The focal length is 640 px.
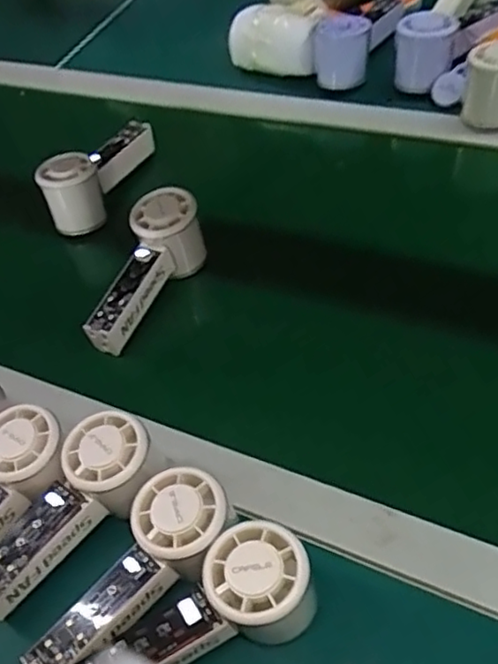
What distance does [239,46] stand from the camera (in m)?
0.836

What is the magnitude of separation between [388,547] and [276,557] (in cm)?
9.2

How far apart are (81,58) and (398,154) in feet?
1.662

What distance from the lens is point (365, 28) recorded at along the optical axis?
2.545ft

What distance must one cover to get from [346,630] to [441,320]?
0.984ft

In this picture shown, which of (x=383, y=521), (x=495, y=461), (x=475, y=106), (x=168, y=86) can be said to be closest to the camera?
(x=383, y=521)

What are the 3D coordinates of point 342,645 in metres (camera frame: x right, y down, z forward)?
(0.054, 0.182, 0.349)

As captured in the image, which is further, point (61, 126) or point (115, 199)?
point (61, 126)

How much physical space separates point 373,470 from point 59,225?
37.8cm

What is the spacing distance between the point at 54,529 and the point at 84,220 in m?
0.348

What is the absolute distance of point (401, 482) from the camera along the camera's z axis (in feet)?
1.816

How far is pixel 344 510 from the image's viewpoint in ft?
1.321

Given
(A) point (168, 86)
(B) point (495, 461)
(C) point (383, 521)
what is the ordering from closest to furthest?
(C) point (383, 521) → (B) point (495, 461) → (A) point (168, 86)

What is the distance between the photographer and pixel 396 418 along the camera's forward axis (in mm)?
564

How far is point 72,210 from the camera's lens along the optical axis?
2.090ft

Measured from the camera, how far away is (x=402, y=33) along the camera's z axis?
0.738m

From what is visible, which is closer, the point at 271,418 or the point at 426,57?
the point at 271,418

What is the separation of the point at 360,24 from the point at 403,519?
0.584 metres

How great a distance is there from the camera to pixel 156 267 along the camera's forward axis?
55.5cm

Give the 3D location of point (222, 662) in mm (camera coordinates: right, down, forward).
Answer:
(-15, 191, 344)

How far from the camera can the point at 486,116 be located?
27.56 inches

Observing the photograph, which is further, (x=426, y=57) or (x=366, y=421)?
(x=426, y=57)

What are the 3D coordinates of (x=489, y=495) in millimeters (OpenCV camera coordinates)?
(200, 138, 527)
